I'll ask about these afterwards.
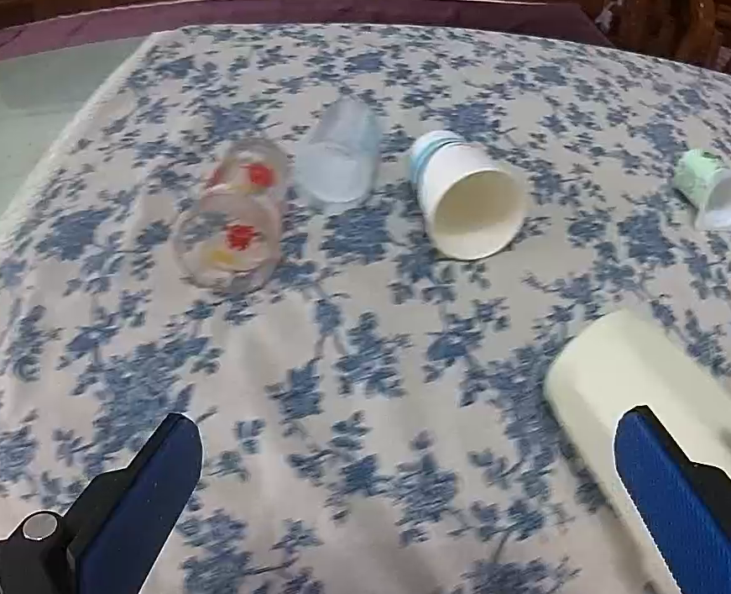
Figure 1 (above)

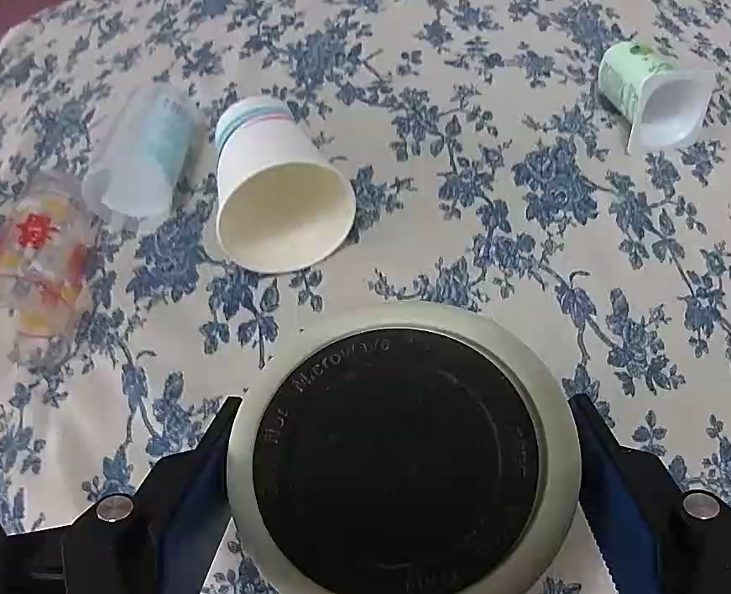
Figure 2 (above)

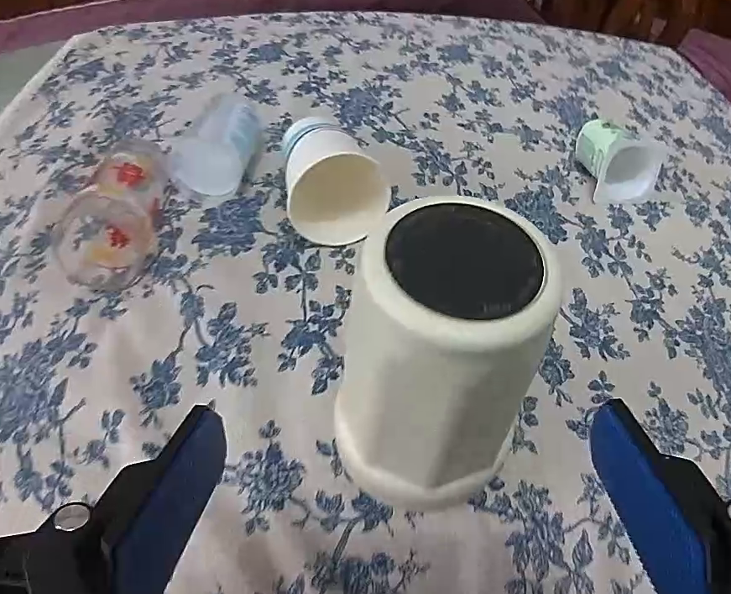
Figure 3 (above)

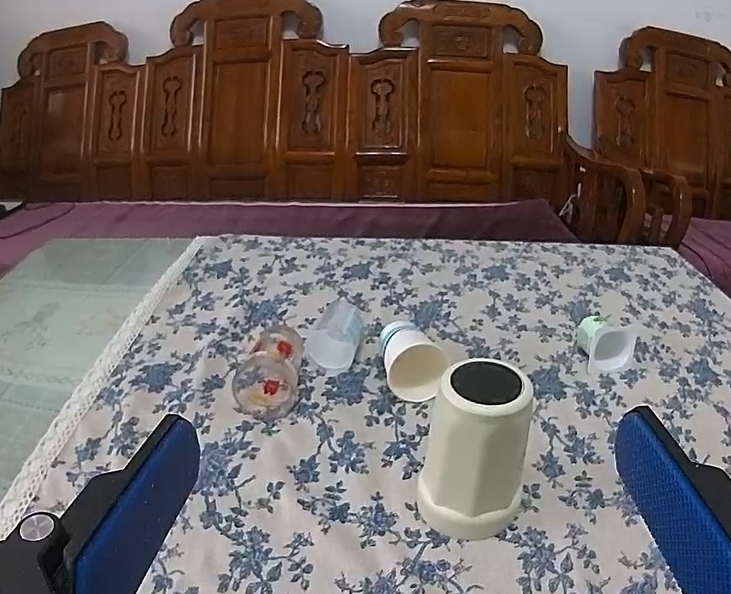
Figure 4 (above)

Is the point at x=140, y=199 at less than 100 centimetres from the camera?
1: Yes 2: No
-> 2: No
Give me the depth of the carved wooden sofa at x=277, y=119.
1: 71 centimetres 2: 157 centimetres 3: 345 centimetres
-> 2: 157 centimetres
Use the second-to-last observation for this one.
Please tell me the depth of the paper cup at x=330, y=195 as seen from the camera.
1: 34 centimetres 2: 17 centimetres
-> 1: 34 centimetres
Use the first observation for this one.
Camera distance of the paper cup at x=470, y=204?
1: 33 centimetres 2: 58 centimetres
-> 1: 33 centimetres
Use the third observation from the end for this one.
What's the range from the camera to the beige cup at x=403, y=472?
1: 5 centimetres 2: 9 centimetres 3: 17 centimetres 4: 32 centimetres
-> 2: 9 centimetres
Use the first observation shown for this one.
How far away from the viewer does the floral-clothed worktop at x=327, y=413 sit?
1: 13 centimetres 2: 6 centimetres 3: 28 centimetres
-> 3: 28 centimetres
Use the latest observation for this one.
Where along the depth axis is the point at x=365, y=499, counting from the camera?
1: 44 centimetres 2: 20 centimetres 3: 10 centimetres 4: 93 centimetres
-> 1: 44 centimetres
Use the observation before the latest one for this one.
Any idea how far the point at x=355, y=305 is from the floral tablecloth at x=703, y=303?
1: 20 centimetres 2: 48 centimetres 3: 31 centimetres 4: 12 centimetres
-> 3: 31 centimetres
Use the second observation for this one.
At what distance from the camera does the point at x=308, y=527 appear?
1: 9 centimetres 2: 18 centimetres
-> 1: 9 centimetres
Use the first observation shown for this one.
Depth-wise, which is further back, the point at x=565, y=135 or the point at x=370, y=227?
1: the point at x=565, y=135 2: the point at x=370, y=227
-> 1: the point at x=565, y=135
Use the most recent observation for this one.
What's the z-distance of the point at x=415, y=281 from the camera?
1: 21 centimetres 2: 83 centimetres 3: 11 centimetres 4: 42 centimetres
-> 2: 83 centimetres
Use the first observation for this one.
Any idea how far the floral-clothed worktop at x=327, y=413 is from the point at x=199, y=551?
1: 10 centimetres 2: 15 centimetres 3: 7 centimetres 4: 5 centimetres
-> 1: 10 centimetres
